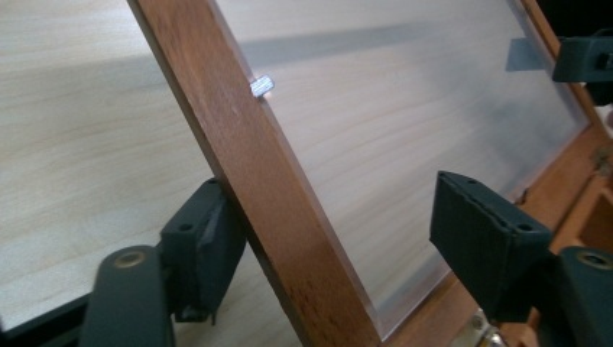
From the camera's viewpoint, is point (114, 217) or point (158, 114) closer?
point (114, 217)

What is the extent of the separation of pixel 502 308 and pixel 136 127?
0.146m

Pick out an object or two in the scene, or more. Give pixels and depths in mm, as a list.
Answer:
- rail (246, 166): 81 mm

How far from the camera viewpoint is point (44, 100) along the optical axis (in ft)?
0.423

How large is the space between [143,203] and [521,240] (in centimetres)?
12.5

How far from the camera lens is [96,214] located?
11.6cm

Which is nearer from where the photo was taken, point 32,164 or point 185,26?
point 185,26

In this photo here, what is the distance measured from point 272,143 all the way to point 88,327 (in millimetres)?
55

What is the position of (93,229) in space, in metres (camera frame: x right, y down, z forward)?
(-0.078, 0.021, 0.114)

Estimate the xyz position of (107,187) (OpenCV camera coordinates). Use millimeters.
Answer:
(-78, 6, 123)

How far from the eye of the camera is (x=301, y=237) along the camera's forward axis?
83 mm

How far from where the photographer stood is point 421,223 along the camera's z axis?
176 mm

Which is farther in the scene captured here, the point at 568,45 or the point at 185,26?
the point at 568,45

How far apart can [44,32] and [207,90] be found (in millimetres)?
123

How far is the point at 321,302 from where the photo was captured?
0.268ft

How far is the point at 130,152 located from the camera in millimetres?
133

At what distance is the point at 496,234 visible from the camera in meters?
0.066

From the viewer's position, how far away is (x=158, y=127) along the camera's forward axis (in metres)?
0.143
